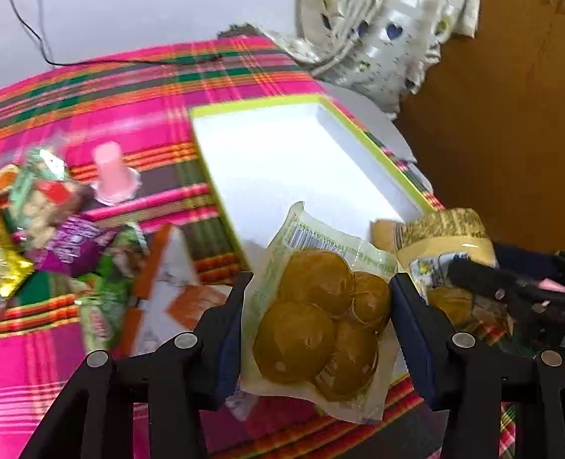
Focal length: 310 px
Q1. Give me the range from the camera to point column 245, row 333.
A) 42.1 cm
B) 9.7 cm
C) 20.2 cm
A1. B)

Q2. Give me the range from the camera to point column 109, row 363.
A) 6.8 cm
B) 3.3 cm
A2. A)

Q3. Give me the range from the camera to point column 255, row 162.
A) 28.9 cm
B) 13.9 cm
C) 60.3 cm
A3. A)

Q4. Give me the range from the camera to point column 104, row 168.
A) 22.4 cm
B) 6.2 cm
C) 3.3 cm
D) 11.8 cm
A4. A)

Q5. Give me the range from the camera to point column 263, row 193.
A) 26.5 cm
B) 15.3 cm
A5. A)

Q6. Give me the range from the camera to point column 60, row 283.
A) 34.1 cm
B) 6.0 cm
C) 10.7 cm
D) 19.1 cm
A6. D)

